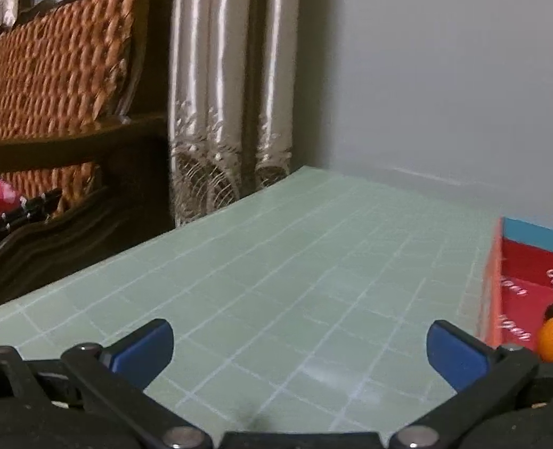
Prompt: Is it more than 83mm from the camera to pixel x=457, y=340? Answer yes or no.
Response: Yes

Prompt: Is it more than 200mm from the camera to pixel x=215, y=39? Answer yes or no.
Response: Yes

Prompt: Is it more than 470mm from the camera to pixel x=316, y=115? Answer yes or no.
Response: Yes

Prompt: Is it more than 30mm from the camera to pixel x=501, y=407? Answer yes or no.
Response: Yes

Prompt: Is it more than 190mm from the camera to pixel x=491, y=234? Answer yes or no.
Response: Yes

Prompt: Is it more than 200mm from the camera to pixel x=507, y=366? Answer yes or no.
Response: No

